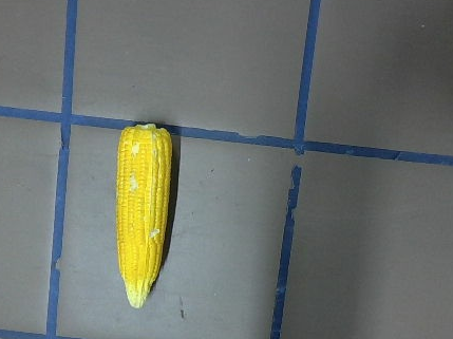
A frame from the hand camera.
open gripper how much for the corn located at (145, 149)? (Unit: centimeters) 5
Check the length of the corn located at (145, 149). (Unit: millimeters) 188
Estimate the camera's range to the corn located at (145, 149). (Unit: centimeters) 46
